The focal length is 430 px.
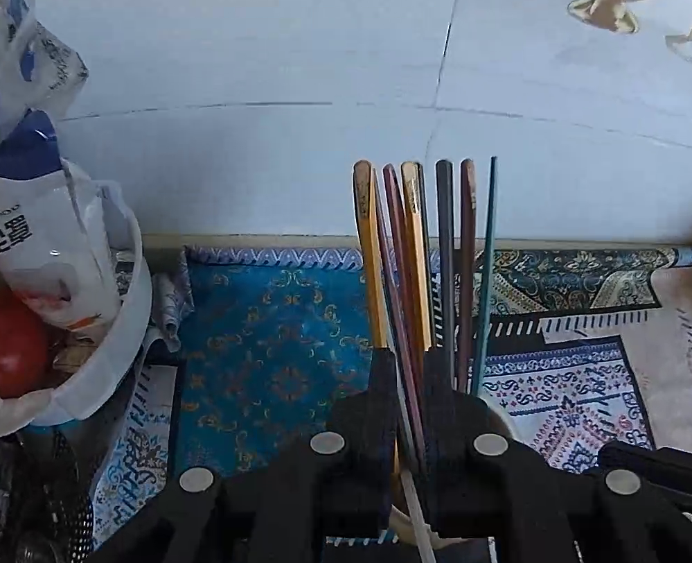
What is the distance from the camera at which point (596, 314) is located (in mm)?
368

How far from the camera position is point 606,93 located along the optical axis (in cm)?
23.8

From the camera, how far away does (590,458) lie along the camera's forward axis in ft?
0.940

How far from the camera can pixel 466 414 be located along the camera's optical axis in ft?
0.296

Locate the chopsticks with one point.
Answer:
(420,252)

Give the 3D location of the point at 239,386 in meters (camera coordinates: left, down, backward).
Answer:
(0.088, 0.085, -0.331)

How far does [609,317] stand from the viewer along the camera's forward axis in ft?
1.200

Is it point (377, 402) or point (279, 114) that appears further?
point (279, 114)

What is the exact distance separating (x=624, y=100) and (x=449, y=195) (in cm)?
18.0

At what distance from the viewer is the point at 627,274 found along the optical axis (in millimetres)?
391

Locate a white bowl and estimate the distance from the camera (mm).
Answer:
[115,335], 245 mm

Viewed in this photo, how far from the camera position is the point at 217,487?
71mm

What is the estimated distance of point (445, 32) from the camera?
0.715ft

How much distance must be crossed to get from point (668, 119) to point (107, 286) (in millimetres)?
422

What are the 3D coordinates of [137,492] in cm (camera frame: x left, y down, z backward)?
(16.7, 16.3, -27.4)

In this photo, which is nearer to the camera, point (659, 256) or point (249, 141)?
point (249, 141)

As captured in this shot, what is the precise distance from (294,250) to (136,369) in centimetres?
16.2

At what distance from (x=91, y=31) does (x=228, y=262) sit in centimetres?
21.9
